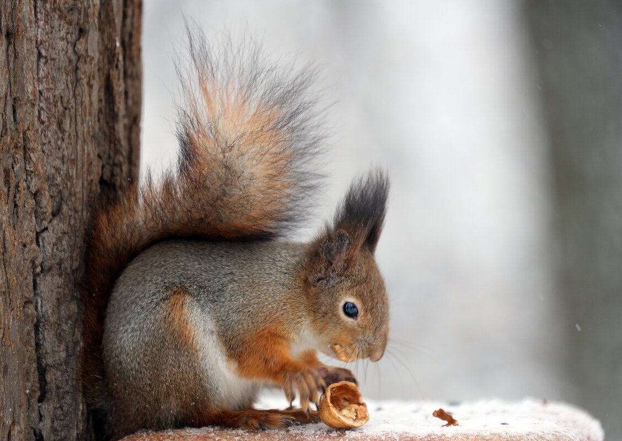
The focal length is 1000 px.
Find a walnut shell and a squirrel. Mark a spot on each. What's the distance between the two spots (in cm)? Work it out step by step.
Walnut shell: at (343, 406), depth ≈ 64.6 cm
Squirrel: at (231, 263), depth ≈ 70.7 cm
Gap in the image plane ≈ 11.8 cm
Depth gap = 70.7 − 64.6 = 6.1 cm
Total distance = √(gap in the image plane² + depth gap²) = √(11.8² + 6.1²) = 13.3 cm
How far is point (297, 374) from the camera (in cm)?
66.9
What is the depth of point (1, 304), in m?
0.633
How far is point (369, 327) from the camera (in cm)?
71.9
